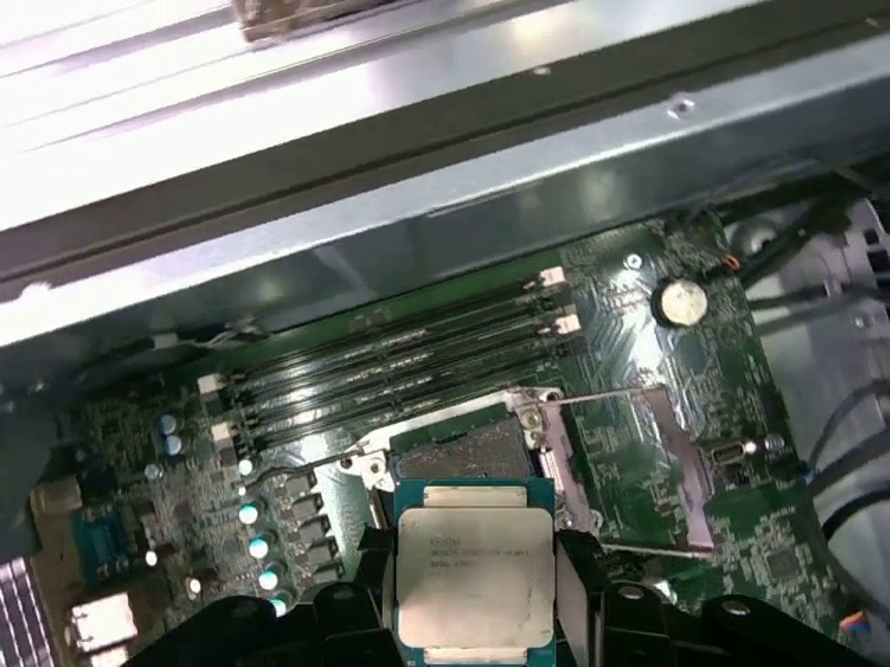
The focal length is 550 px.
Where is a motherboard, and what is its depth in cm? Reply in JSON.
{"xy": [594, 364], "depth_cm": 24.3}
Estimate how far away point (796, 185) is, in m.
0.26
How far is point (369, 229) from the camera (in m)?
0.10
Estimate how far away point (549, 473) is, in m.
0.23
